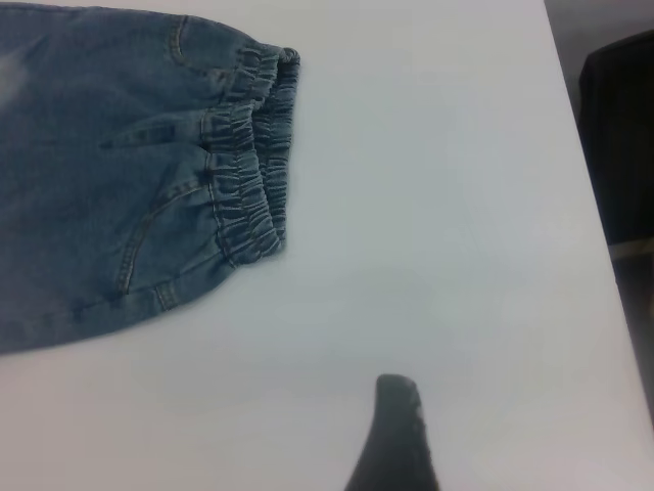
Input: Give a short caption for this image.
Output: Denim garment lying on a white table
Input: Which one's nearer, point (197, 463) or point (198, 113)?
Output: point (197, 463)
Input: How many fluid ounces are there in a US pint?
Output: 16 fluid ounces
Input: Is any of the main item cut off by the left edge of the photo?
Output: Yes, part of it is.
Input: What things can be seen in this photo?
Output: A blue denim garment with an elastic waist, a white surface, a dark gripper finger and a dark object at the right edge are in view.
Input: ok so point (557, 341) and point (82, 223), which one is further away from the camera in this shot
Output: point (82, 223)
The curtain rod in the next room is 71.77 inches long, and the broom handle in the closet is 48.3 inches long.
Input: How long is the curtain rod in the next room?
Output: The curtain rod is 71.77 inches long.
